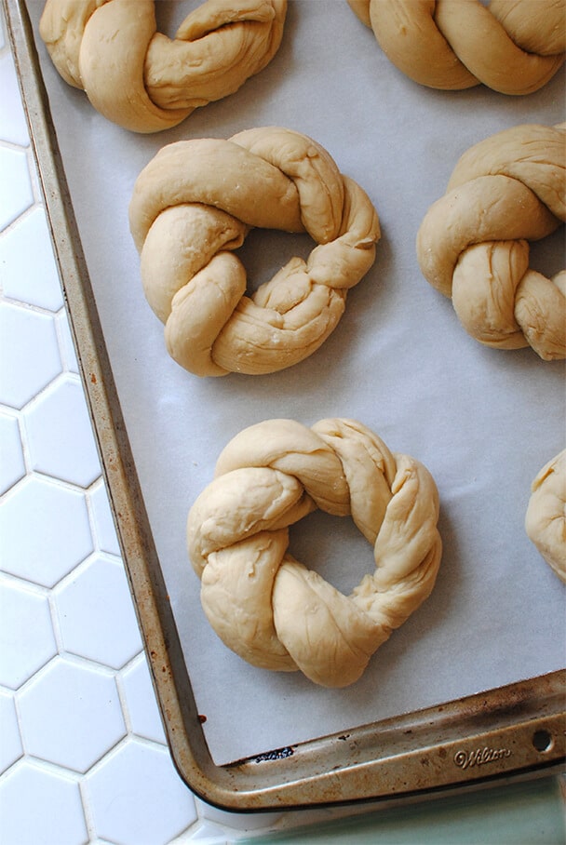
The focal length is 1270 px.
the white hexagonal tile at pixel (71, 715) width (real) - 0.052 metres.
the braided dough wreath at pixel (282, 584) width (real) - 0.114 metres.
camera-to-braided dough wreath at pixel (282, 584) distance - 0.569 metres.
the white hexagonal tile at pixel (71, 715) depth estimate - 0.612 metres.
the white hexagonal tile at pixel (71, 715) / the braided dough wreath at pixel (282, 584) distance - 0.130 metres.
